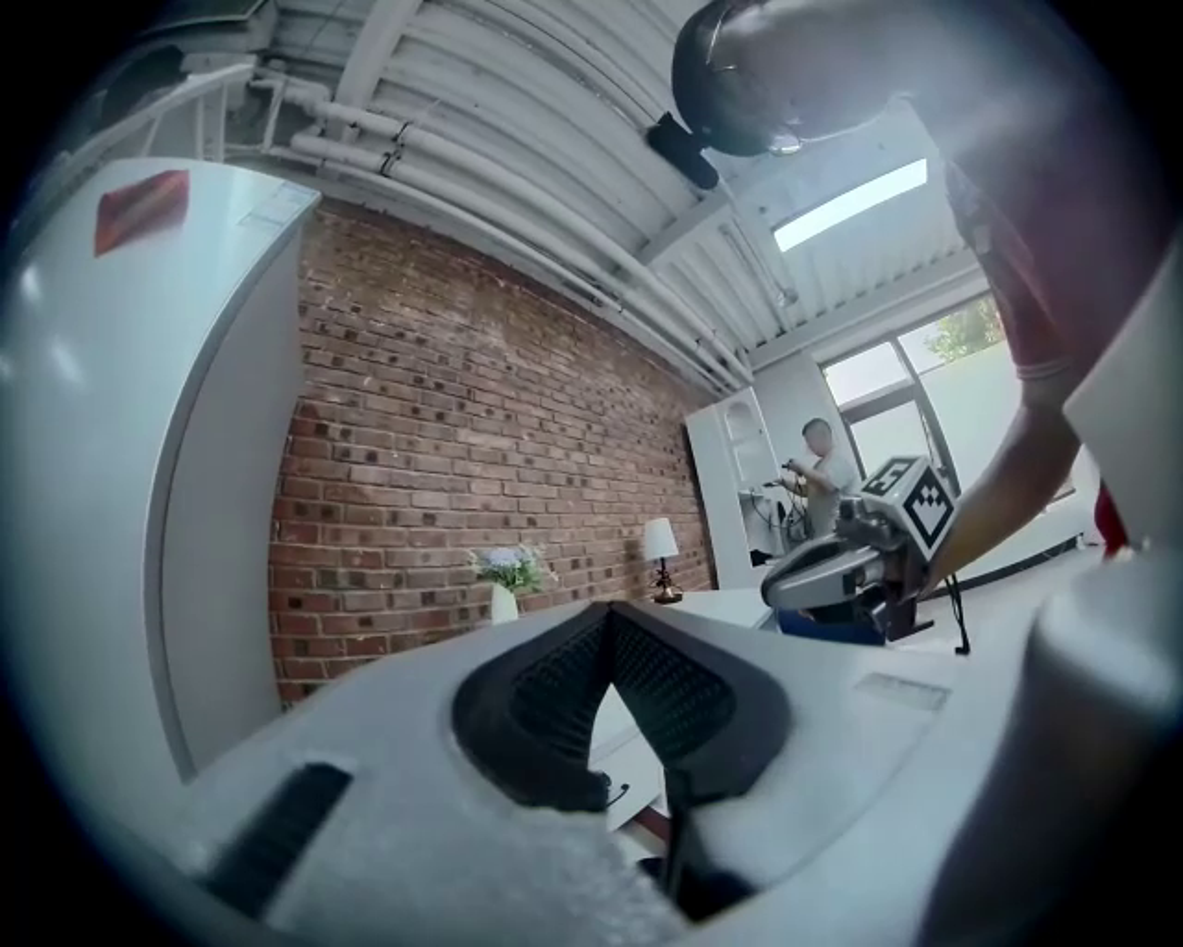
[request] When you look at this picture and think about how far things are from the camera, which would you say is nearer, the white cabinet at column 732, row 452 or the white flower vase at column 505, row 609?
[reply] white flower vase
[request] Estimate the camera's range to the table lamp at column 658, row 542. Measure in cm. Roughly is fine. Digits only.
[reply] 120
